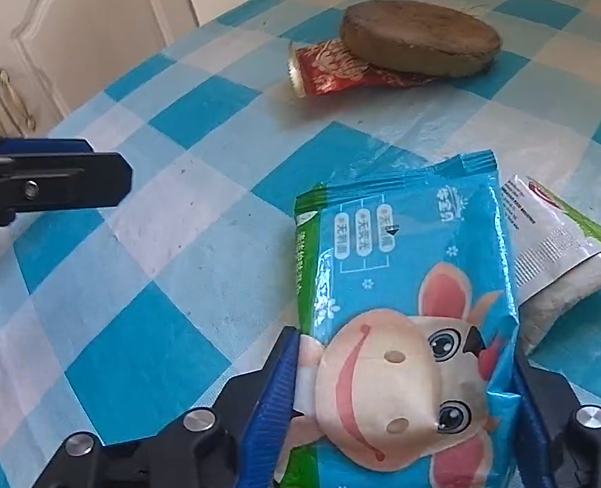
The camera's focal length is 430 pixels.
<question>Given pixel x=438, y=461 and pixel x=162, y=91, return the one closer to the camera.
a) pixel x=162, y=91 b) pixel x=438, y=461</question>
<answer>b</answer>
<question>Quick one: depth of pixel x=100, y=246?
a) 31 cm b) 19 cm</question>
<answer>b</answer>
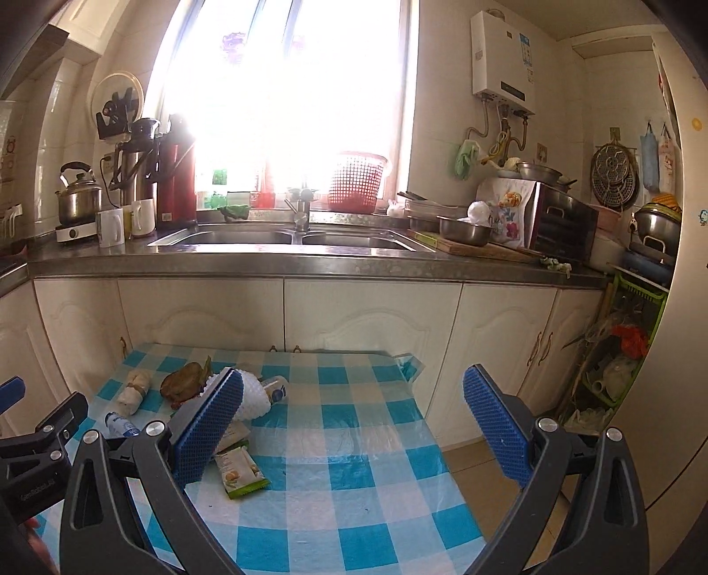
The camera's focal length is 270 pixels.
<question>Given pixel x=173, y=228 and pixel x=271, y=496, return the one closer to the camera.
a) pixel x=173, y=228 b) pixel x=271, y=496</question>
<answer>b</answer>
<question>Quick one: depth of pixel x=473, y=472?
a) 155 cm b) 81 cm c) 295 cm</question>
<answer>b</answer>
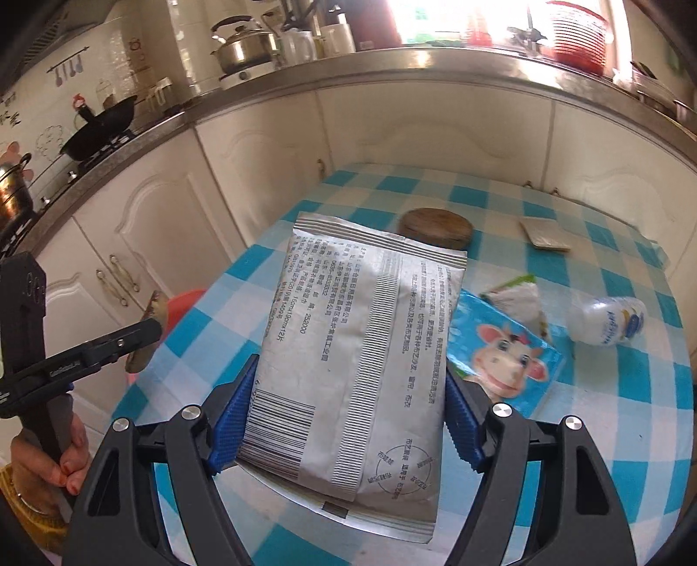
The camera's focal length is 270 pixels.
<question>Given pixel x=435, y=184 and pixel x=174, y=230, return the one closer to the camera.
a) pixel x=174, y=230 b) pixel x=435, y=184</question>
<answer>b</answer>
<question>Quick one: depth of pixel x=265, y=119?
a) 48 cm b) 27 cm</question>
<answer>a</answer>
